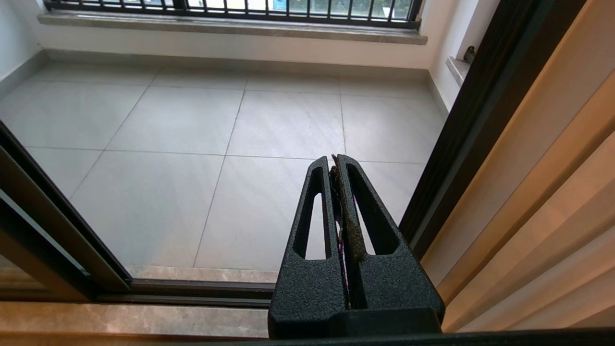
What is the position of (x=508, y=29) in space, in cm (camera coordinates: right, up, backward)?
(28.1, 20.7, -42.6)

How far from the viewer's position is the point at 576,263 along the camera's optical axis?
0.390 meters

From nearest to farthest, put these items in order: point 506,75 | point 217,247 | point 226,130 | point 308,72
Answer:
point 506,75, point 217,247, point 226,130, point 308,72

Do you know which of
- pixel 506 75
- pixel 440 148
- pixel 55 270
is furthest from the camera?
pixel 55 270

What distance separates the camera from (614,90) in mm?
322

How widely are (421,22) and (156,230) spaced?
1.842 m

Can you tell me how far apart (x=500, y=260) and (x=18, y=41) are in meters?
2.496

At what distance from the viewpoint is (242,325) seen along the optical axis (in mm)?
953

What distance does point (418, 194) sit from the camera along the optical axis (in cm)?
70.1

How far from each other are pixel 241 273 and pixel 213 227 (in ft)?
0.772

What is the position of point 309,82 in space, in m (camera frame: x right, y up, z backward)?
(0.007, 0.593, -1.947)

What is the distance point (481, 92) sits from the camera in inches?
19.44

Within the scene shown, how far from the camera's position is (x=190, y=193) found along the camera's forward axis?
4.391 ft

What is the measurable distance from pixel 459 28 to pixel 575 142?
5.073 feet

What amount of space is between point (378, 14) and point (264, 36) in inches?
27.99

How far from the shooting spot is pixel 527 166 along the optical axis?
42.8cm

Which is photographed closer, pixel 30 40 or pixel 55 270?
pixel 55 270

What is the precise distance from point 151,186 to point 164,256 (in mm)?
360

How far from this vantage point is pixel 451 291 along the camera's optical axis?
655mm

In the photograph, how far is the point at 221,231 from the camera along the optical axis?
1222mm

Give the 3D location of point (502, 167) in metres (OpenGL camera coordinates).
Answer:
(0.301, 0.015, -0.476)

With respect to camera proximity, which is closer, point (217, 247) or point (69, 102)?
point (217, 247)

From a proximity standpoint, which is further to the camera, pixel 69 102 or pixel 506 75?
pixel 69 102
